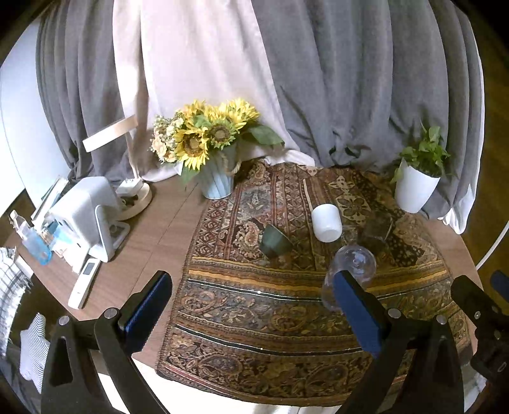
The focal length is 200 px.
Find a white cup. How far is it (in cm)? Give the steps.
Position in the image: (326, 219)
Edge pixels: (323, 204), (330, 242)
Size in the image = sqrt((330 - 323)^2 + (242 - 204)^2) = 39 px
Physical size ≈ 8.4 cm
Depth = focal length * physical size / size in the image = 200 * 8.4 / 39 = 43.1 cm
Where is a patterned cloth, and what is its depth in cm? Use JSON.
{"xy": [251, 332], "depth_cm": 28.5}
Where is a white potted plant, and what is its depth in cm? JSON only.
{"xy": [417, 175], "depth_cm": 38.0}
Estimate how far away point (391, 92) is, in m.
0.34
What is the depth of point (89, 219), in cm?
32.8
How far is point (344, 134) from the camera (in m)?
0.50
